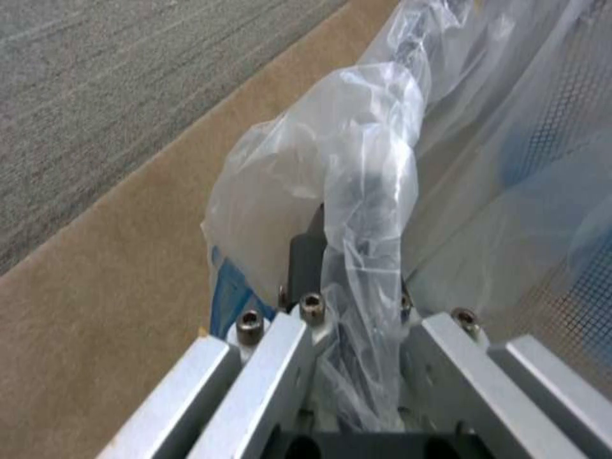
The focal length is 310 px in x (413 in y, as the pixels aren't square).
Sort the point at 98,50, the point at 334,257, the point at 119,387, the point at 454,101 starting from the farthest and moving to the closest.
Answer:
the point at 98,50, the point at 119,387, the point at 454,101, the point at 334,257

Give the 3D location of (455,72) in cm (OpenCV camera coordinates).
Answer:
(7.5, -6.0, 15.6)

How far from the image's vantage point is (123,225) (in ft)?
1.51

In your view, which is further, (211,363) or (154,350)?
(154,350)

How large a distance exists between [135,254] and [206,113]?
249 mm

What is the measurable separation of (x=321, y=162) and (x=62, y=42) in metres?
0.63

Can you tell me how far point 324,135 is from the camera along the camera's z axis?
0.415 ft

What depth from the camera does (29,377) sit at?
358 millimetres

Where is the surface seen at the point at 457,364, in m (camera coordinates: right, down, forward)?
(0.037, 0.024, 0.076)

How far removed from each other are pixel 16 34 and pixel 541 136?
71.2 centimetres

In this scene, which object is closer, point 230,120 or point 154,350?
point 154,350

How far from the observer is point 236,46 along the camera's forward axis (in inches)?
27.35

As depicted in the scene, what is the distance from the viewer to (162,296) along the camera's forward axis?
44.6 cm

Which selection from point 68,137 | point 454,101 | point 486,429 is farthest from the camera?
point 68,137

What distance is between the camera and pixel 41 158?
45.1 cm

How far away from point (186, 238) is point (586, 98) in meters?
0.47

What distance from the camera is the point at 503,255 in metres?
0.21

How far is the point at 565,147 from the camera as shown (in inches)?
7.04

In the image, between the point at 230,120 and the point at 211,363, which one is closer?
the point at 211,363

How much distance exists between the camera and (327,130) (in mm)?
126

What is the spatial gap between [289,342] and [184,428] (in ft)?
0.09

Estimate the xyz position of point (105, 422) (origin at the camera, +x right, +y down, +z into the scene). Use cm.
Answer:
(-24.2, 17.2, 37.1)

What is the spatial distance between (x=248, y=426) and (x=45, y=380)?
1.421 ft
